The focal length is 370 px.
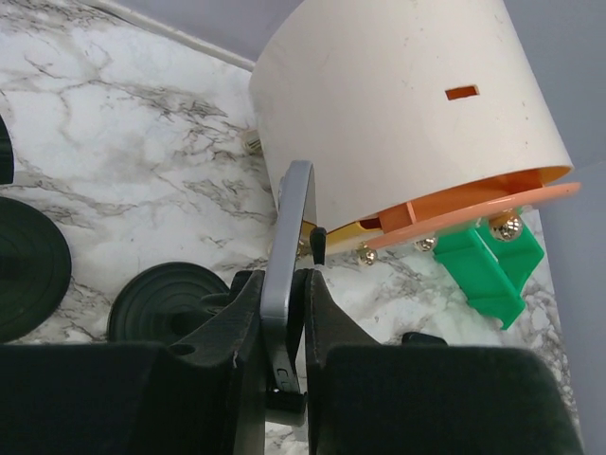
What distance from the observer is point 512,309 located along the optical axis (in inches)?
20.12

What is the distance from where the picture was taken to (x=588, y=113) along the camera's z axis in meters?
0.556

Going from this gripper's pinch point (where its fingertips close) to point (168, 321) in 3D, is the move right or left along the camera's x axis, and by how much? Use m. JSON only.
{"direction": "left", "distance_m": 0.111}

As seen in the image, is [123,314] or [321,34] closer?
[321,34]

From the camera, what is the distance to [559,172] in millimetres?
255

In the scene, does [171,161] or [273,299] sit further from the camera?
[171,161]

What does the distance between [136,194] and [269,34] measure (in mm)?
241

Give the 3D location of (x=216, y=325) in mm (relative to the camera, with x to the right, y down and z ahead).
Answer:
(-22, 23, 90)

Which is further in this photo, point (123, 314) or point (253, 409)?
point (123, 314)

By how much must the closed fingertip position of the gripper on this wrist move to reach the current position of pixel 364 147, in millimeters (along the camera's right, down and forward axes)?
(44, -73, 87)

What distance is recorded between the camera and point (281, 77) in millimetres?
286

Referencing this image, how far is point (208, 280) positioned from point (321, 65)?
20.8 cm

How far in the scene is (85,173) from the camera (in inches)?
12.81

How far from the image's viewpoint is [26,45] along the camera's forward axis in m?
0.327

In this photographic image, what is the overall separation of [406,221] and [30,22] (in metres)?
0.377

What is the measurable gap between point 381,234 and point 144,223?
22.1 cm

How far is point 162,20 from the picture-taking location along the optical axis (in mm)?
405

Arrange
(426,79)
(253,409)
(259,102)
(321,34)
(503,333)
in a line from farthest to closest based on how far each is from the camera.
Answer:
(503,333) > (259,102) > (321,34) > (426,79) > (253,409)

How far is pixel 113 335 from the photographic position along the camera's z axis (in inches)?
11.57

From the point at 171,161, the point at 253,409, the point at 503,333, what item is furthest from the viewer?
the point at 503,333

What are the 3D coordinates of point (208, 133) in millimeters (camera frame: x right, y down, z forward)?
(-105, -107, 400)

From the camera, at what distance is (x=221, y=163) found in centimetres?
39.9

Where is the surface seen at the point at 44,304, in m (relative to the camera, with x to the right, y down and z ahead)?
(-0.197, 0.055, 0.276)

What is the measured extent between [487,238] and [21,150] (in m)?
0.606

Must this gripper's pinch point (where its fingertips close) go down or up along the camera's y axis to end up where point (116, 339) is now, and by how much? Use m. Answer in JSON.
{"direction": "down", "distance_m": 0.067}

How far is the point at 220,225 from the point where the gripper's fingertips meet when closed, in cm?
24.7

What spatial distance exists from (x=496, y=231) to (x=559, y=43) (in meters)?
0.309
